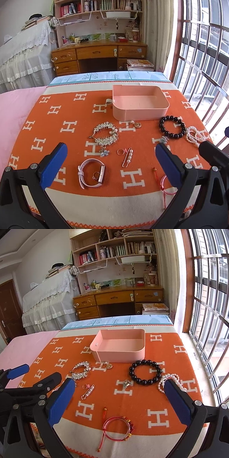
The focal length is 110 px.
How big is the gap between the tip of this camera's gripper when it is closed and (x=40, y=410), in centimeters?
9.6

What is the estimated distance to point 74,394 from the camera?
0.262 m

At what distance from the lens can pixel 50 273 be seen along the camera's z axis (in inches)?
53.37

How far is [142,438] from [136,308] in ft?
4.227

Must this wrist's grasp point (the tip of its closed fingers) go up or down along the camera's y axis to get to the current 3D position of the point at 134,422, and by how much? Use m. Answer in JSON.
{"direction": "down", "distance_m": 0.121}

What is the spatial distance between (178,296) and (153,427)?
0.828 meters

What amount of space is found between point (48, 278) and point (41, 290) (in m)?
0.255

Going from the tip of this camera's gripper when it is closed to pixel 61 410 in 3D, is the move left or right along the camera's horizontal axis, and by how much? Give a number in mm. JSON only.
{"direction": "left", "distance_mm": 52}

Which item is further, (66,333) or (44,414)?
(66,333)

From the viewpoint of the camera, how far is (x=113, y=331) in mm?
418

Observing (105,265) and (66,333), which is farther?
(105,265)

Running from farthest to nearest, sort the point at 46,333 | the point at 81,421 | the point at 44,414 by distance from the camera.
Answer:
the point at 46,333
the point at 81,421
the point at 44,414

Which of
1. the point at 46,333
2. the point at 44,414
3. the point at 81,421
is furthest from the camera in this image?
the point at 46,333

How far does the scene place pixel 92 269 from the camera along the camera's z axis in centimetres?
128.3

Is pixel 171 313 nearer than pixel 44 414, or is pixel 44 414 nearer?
pixel 44 414

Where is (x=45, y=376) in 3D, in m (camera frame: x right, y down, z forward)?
(-0.261, 0.120, 0.333)

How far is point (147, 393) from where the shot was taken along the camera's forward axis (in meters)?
0.232

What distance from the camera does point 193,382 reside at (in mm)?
219

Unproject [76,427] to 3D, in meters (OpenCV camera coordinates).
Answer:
(-0.092, 0.193, 0.183)

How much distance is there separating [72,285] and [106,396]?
1672 millimetres

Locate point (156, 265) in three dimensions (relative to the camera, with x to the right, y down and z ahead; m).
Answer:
(0.576, -1.122, 1.146)

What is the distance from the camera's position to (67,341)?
0.511 meters

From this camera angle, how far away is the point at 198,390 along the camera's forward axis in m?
0.196

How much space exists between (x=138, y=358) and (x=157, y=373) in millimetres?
70

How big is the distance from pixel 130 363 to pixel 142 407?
143 millimetres

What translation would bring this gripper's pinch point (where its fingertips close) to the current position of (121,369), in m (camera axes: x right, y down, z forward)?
(0.014, 0.031, 0.184)

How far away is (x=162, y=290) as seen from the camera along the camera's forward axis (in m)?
1.047
